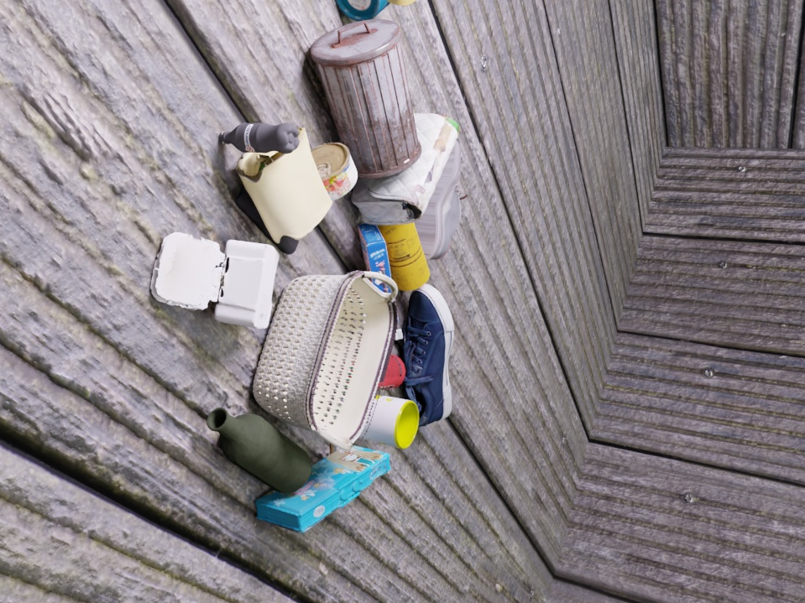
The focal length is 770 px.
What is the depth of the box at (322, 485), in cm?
118.1
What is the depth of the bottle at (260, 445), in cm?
105.1
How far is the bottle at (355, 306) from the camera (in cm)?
127.6
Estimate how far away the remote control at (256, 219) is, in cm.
105.4
